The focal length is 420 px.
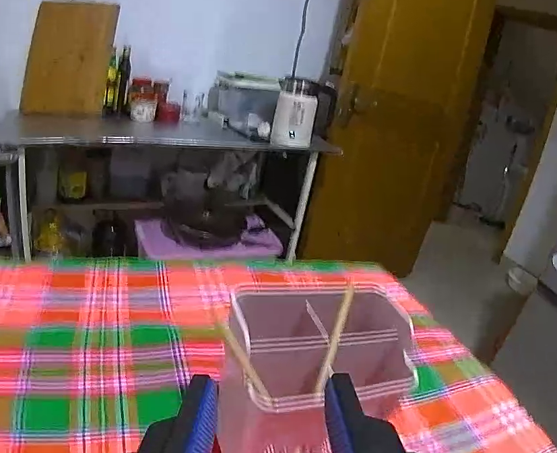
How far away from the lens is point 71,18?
1252 millimetres

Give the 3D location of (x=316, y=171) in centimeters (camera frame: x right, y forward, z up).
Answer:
(15.9, 171.0, 22.9)

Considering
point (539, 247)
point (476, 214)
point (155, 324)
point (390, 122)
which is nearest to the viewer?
point (155, 324)

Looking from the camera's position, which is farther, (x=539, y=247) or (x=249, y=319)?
(x=539, y=247)

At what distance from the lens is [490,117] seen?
3.419 meters

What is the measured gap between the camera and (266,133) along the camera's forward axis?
1492 mm

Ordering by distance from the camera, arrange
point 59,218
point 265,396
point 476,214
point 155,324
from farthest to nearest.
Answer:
point 476,214
point 59,218
point 155,324
point 265,396

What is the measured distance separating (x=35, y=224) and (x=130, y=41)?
792 mm

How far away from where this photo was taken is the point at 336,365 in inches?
13.03

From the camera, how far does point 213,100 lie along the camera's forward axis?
164.7 centimetres

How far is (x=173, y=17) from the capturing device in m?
1.468

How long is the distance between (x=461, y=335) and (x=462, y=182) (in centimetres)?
205.9

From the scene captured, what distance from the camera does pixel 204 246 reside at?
148.2 centimetres

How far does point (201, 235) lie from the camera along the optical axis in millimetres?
1458

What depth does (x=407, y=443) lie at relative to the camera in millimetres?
372

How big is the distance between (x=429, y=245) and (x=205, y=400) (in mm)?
3009

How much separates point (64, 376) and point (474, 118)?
3632 millimetres

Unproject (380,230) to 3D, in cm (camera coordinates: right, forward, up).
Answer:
(50.9, 202.4, -1.3)

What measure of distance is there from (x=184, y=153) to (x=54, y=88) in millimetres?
598

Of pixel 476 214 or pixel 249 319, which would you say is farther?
pixel 476 214

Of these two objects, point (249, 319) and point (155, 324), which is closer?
point (249, 319)

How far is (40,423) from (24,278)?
0.265m

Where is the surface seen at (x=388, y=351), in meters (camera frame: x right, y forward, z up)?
(0.099, 0.348, -0.110)
